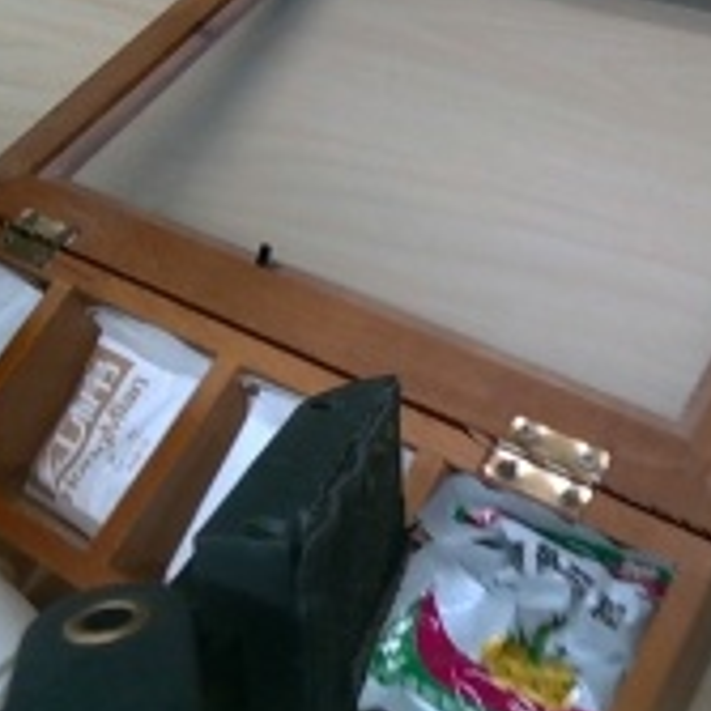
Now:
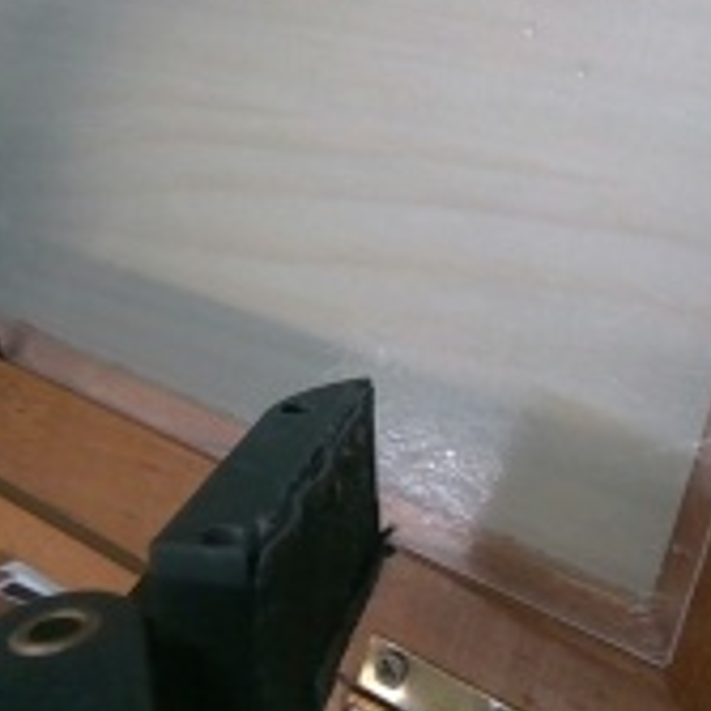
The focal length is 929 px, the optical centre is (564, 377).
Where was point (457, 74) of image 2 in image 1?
[540, 152]
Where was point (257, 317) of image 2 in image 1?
[376, 284]
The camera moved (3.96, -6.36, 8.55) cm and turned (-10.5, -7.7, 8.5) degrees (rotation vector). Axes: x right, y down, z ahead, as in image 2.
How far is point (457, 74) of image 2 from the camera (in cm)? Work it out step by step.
Match in image 1: (540, 152)
Lens distortion: small
With the camera's turn undone = (540, 152) rotated by (10.5, 7.7, -8.5) degrees = (619, -42)
Parallax in x = 619 - 457 = 162 px
Pixels from centre = 619 - 564 = 55 px
Depth = (focal length * move right - pixels from centre * move ahead) / parallax = (929 * 3.96 - 55 * 8.55) / 162 = (3678.84 - 470.25) / 162 = 3208.59 / 162 = 19.8 cm
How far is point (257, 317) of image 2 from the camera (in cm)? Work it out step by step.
Match in image 1: (376, 284)
Lens distortion: small
With the camera's turn undone = (376, 284) rotated by (10.5, 7.7, -8.5) degrees = (475, 131)
Parallax in x = 475 - 257 = 218 px
Pixels from centre = 475 - 564 = -89 px
Depth = (focal length * move right - pixels from centre * move ahead) / parallax = (929 * 3.96 - (-89) * 8.55) / 218 = (3678.84 - (-760.95)) / 218 = 4439.79 / 218 = 20.4 cm
